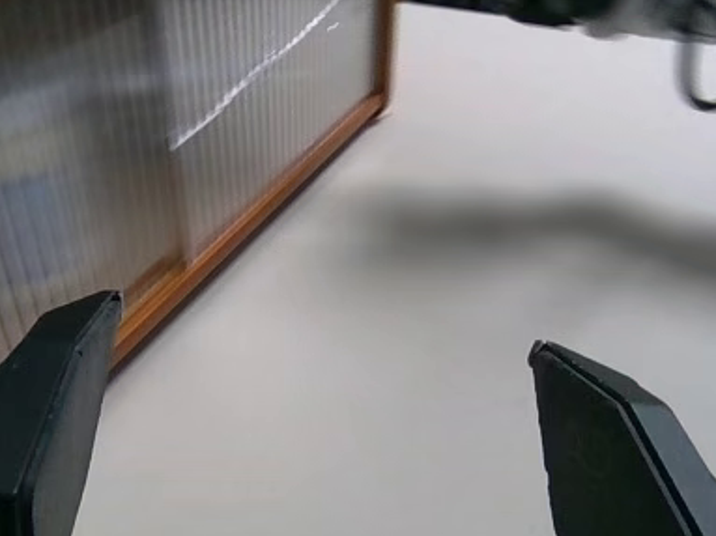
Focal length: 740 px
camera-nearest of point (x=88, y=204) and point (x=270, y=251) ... point (x=88, y=204)
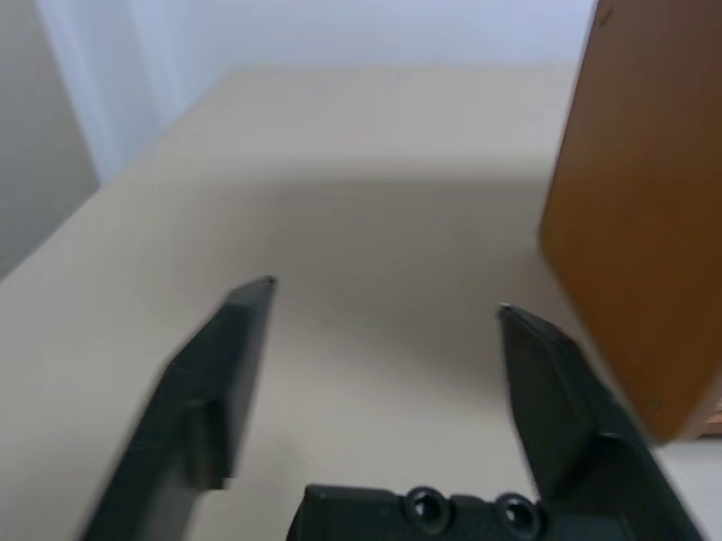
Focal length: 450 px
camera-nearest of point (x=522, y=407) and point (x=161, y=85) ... point (x=522, y=407)
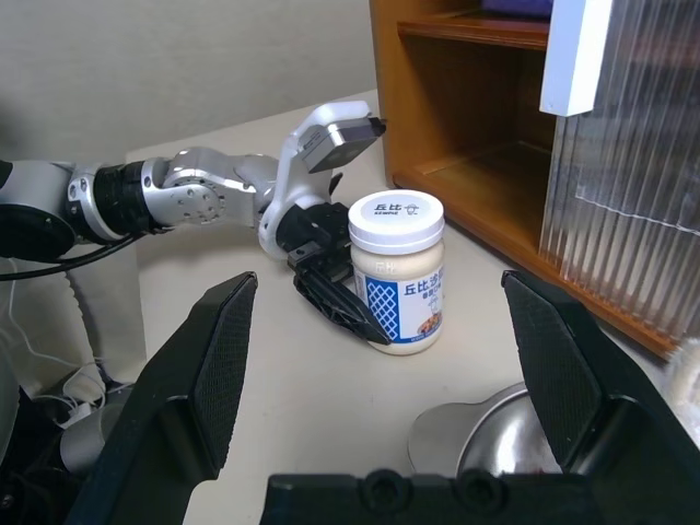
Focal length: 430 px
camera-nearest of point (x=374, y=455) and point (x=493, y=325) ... point (x=374, y=455)
